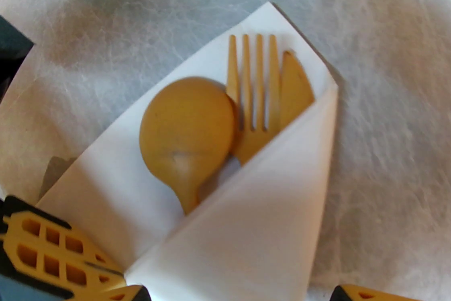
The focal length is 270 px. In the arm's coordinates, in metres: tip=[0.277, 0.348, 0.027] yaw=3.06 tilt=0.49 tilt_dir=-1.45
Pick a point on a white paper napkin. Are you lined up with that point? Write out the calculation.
White paper napkin: pixel (227, 280)
Spot straight below the gripper: (243, 279)
Offset right in the image ~ -0.007 m
Offset up in the image ~ -0.001 m
Image right, in the arm's axes = (cos(yaw), sin(yaw)) = (cos(3.06), sin(3.06)) = (-0.997, 0.082)
Image up, in the arm's axes = (-sin(yaw), cos(yaw)) = (-0.082, -0.997)
Move = offset right * image right + offset up * image up = -0.007 * (-0.997, 0.082) + (-0.001) * (-0.082, -0.997) = (0.007, 0.000) m
New position = tip + move = (0.277, 0.348) + (0.007, 0.000) = (0.284, 0.348) m
Distance to move = sqrt(0.007**2 + 0.000**2) = 0.007 m
Lined up (within 0.02 m)? 0.007 < 0.02, so yes
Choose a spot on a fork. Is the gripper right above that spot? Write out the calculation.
Fork: pixel (252, 136)
Spot straight below the gripper: (243, 279)
Offset right in the image ~ 0.003 m
Offset up in the image ~ 0.057 m
Image right, in the arm's axes = (cos(yaw), sin(yaw)) = (cos(3.06), sin(3.06)) = (-0.997, 0.082)
Image up, in the arm's axes = (-sin(yaw), cos(yaw)) = (-0.082, -0.997)
Move = offset right * image right + offset up * image up = 0.003 * (-0.997, 0.082) + 0.057 * (-0.082, -0.997) = (-0.008, -0.057) m
New position = tip + move = (0.277, 0.348) + (-0.008, -0.057) = (0.269, 0.291) m
Distance to move = sqrt((-0.008)**2 + (-0.057)**2) = 0.058 m
Lined up (within 0.02 m)? 0.058 >= 0.02, so no
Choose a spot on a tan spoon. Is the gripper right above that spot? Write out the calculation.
Tan spoon: pixel (186, 134)
Spot straight below the gripper: (243, 279)
Offset right in the image ~ -0.021 m
Offset up in the image ~ 0.058 m
Image right, in the arm's axes = (cos(yaw), sin(yaw)) = (cos(3.06), sin(3.06)) = (-0.997, 0.082)
Image up, in the arm's axes = (-sin(yaw), cos(yaw)) = (-0.082, -0.997)
Move = offset right * image right + offset up * image up = -0.021 * (-0.997, 0.082) + 0.058 * (-0.082, -0.997) = (0.016, -0.060) m
New position = tip + move = (0.277, 0.348) + (0.016, -0.060) = (0.293, 0.288) m
Distance to move = sqrt(0.016**2 + (-0.060)**2) = 0.062 m
Lined up (within 0.02 m)? 0.062 >= 0.02, so no
